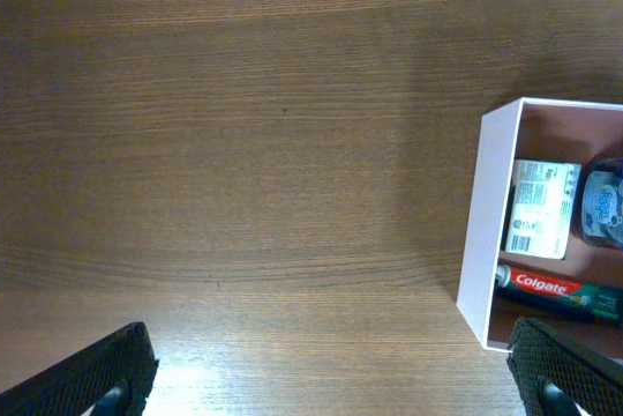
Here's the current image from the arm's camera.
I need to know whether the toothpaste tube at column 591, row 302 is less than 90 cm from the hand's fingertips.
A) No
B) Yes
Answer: B
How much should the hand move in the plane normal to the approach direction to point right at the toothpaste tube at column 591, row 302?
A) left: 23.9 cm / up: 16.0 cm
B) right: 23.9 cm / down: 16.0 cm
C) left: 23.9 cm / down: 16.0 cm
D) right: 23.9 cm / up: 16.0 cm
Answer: B
